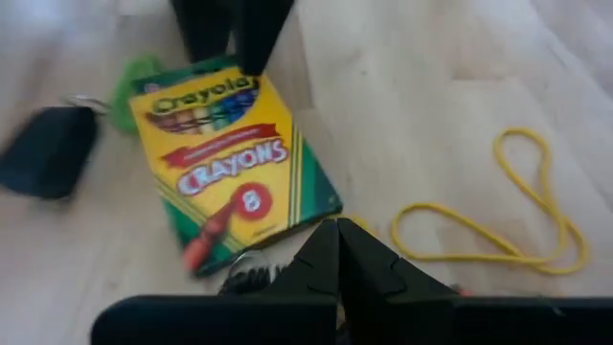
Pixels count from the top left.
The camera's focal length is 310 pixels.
### What gripper opening do I need for the box at pixel <245, 188>? (Unit: cm) Tell me briefly.
In reality, the box at pixel <245, 188> is 6.9 centimetres wide.

### depth from camera for the box at pixel <245, 188>
(Unit: cm) Tell me briefly.
From where the picture was taken, the box at pixel <245, 188> is about 13.8 centimetres away.

